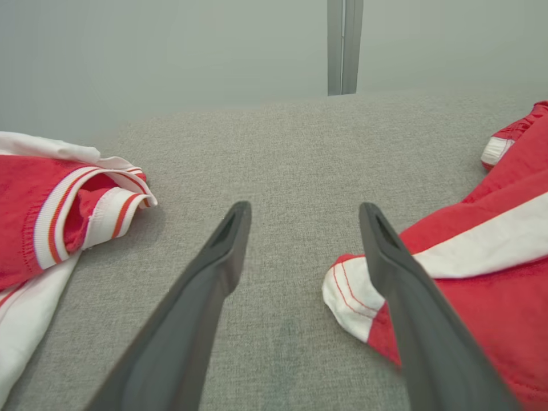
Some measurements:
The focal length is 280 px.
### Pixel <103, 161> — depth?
23.1 centimetres.

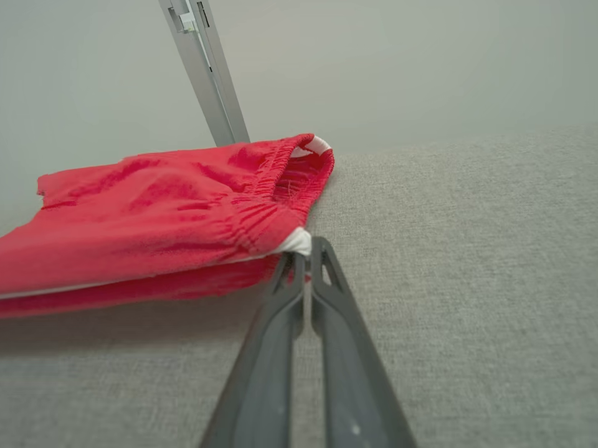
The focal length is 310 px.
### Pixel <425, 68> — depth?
49.0 centimetres.

